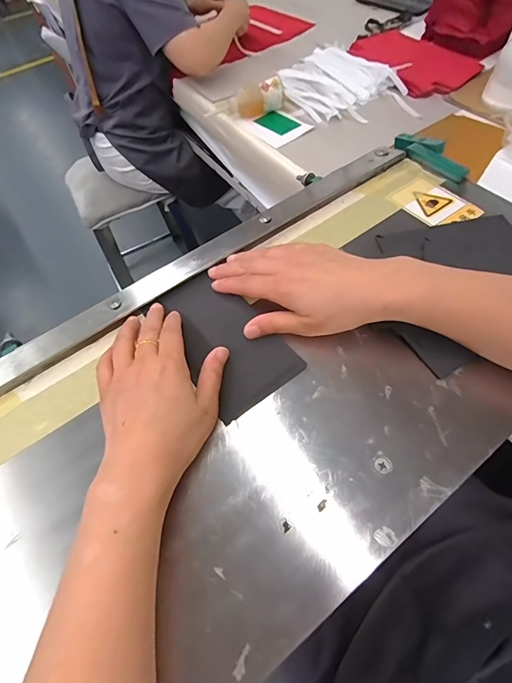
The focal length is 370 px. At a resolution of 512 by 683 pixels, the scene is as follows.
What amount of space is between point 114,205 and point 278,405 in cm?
101.3

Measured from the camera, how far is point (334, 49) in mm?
847

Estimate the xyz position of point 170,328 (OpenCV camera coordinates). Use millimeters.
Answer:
(-73, -11, 317)

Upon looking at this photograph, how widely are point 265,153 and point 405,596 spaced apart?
2.366 feet

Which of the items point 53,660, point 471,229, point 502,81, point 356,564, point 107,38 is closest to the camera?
point 53,660

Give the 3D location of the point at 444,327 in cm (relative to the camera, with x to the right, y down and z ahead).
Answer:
(14.8, -1.1, 29.2)

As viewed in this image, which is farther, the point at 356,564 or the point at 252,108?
the point at 252,108

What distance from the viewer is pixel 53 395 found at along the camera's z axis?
32.2cm

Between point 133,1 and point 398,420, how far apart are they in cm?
92.6

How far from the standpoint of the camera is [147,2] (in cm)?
72.9

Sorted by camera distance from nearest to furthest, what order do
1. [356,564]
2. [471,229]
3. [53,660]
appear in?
[53,660] → [356,564] → [471,229]

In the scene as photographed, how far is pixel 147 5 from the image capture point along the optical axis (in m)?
0.730

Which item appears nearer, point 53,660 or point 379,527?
point 53,660

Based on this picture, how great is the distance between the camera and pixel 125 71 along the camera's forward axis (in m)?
0.841

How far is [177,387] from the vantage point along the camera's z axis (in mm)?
270

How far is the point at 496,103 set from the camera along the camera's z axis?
72.0 centimetres

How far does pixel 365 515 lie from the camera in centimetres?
25.9

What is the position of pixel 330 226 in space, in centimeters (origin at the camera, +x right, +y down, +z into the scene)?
(8.2, -12.6, 40.6)

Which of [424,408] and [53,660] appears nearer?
[53,660]

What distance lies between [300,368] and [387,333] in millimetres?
86

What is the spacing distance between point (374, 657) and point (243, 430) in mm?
304

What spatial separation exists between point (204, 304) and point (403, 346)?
0.185 m

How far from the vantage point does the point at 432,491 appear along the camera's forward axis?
263 millimetres
